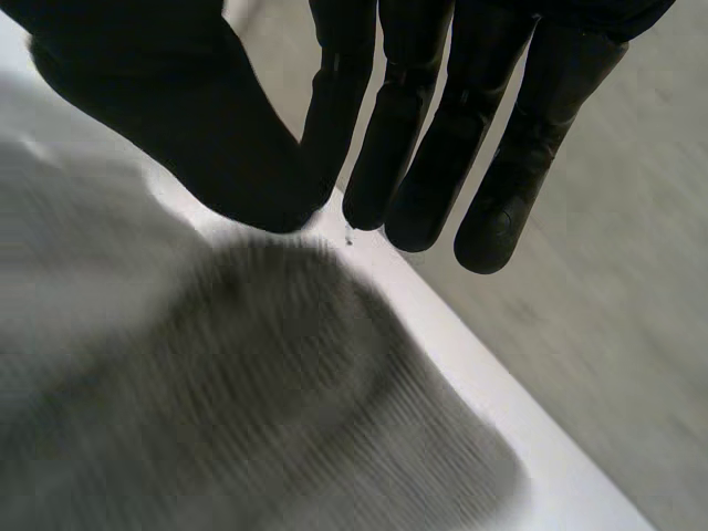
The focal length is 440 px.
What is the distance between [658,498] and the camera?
1.722 ft

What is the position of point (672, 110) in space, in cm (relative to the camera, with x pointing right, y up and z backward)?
(38.7, 18.3, -51.8)

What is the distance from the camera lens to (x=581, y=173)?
0.567 m

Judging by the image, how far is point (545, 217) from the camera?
0.588 metres

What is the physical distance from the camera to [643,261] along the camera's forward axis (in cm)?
53.3

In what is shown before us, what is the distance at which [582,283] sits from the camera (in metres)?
0.566

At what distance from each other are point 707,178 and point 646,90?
0.129 metres

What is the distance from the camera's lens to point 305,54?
787mm

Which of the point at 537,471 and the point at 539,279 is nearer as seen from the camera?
the point at 537,471

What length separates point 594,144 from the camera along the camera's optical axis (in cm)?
55.9

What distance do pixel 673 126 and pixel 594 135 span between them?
0.083m

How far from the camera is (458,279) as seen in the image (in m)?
0.648

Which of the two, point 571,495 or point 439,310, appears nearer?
point 571,495

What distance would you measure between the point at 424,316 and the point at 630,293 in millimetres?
257

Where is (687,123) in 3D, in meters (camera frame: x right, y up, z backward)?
(0.399, 0.164, -0.511)

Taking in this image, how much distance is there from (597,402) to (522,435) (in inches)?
5.57

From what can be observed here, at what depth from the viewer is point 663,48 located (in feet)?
1.715

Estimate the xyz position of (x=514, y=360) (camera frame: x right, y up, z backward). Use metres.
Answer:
(0.230, -0.137, -0.606)

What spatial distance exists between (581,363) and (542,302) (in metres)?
0.091

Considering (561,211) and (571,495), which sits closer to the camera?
(571,495)

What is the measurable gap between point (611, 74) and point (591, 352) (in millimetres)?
356
